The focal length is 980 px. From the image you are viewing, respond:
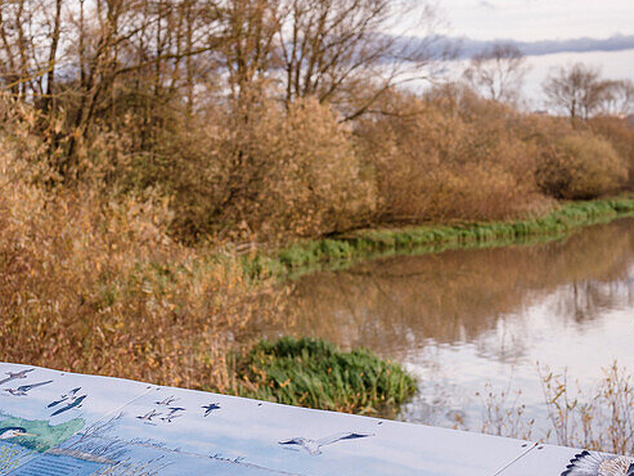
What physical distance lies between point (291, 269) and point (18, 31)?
7281 millimetres

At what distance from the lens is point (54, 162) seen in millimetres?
15146

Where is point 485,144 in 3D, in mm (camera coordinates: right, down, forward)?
(4715, -2606, 27792)

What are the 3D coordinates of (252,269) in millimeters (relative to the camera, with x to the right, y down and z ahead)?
(-1105, 542, 16778)

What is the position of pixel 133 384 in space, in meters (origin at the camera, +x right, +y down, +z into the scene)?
(-0.55, 0.44, 2.91)

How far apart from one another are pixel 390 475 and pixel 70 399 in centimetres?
111

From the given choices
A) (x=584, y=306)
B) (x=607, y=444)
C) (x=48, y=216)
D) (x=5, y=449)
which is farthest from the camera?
(x=584, y=306)

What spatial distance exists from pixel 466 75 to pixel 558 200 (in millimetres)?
6089

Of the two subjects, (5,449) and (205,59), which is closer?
(5,449)

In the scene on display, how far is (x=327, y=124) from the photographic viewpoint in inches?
804

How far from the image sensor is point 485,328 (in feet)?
42.5

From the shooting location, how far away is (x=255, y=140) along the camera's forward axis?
1881 centimetres

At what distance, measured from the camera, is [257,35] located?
2087 centimetres

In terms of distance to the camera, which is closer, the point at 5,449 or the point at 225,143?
the point at 5,449

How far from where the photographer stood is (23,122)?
34.9ft

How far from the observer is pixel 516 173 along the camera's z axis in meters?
28.3

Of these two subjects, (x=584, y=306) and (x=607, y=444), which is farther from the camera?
(x=584, y=306)

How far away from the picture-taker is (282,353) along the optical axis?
10918mm

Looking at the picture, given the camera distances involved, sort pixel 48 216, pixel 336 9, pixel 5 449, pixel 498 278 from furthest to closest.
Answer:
pixel 336 9 > pixel 498 278 > pixel 48 216 > pixel 5 449

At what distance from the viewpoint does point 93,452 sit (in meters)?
2.35

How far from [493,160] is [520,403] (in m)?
19.2

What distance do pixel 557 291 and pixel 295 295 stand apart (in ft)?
14.0

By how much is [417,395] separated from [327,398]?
103 cm
